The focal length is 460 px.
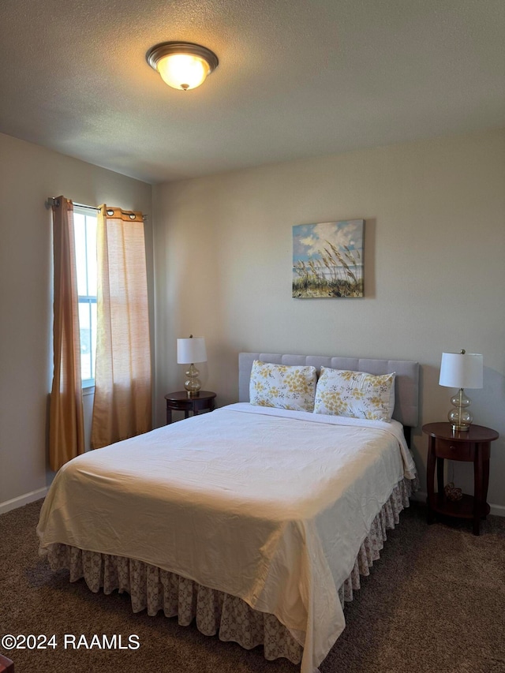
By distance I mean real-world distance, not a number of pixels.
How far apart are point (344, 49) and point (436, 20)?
16.3 inches

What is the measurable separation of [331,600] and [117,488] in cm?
108

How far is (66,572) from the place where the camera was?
2539 mm

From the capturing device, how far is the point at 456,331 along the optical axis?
10.9ft

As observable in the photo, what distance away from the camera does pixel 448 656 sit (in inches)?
75.4

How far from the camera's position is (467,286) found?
129 inches

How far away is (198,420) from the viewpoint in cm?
334

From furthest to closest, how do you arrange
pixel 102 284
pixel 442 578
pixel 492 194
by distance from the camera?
1. pixel 102 284
2. pixel 492 194
3. pixel 442 578

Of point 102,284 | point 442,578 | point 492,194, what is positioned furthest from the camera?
point 102,284

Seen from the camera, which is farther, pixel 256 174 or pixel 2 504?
pixel 256 174

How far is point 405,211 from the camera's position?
3.48 m

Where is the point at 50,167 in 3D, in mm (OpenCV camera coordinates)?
(-1583, -1321, 3582)

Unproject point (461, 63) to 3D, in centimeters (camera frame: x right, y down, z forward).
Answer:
(105, -138, 231)

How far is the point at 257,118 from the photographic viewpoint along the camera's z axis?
2.99 meters

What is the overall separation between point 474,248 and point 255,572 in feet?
8.65

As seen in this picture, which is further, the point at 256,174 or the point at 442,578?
the point at 256,174

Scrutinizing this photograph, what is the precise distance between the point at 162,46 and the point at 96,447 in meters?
3.06

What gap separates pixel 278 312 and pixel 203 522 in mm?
2361

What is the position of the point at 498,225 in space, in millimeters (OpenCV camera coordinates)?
(1708, -773, 3182)

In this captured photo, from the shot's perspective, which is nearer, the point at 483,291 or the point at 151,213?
the point at 483,291

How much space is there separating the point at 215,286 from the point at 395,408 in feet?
6.50

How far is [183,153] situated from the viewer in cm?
367

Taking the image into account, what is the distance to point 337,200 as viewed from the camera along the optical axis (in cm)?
373
